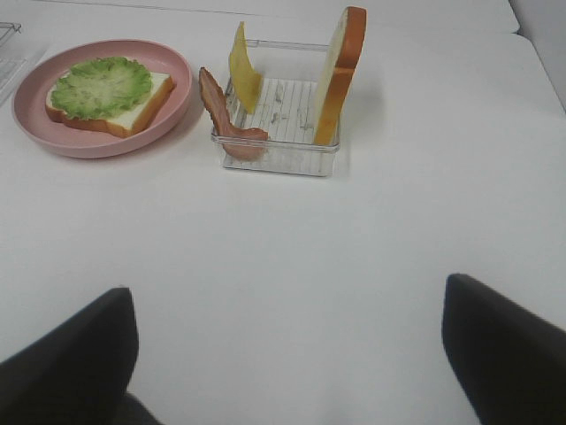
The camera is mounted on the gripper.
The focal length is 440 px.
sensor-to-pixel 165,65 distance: 58 cm
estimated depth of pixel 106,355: 10 cm
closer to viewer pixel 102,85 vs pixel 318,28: pixel 102,85
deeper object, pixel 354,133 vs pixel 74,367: pixel 354,133
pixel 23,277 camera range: 40 cm
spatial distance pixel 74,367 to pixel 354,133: 47 cm
